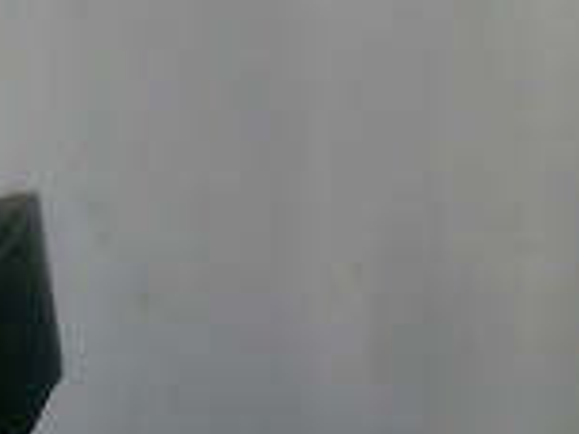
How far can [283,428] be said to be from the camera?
24.7 centimetres

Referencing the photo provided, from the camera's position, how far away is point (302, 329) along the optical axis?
237mm

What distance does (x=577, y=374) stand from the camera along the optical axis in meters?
0.23

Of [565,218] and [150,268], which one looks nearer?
[565,218]

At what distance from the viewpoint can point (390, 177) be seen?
0.22m

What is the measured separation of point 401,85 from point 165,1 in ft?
0.21

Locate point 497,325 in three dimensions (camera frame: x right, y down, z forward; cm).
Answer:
(5.8, 3.0, 22.8)

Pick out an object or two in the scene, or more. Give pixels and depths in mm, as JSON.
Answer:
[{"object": "white sheet", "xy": [398, 89], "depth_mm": 213}]

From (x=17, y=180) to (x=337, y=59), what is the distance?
9.6cm

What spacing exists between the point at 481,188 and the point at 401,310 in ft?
0.14

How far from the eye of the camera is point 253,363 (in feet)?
0.79

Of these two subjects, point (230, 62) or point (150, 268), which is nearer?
point (230, 62)

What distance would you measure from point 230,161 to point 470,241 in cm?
6.8

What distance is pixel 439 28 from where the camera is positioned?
207mm

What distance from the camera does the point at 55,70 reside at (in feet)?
0.74

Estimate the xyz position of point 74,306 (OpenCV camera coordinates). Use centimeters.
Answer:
(-6.2, 2.6, 24.5)

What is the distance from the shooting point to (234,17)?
0.21m
